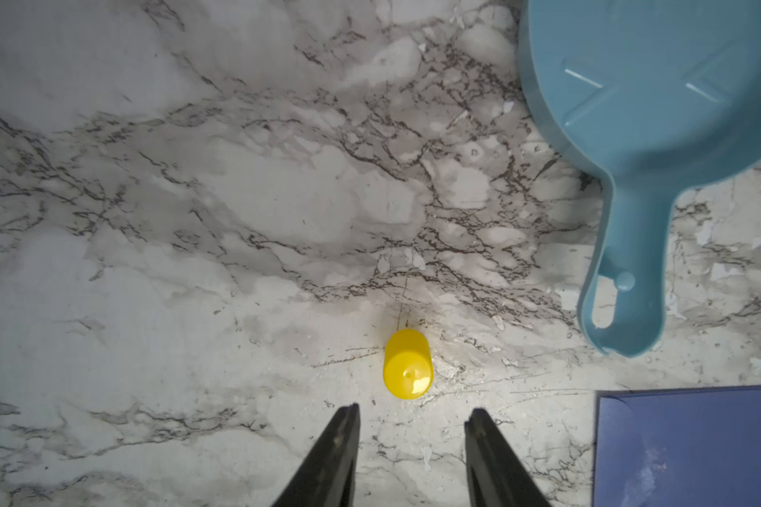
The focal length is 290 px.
Compute the depth of the yellow cap in camera coordinates. [inches] Format: JSON Answer: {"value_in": 5}
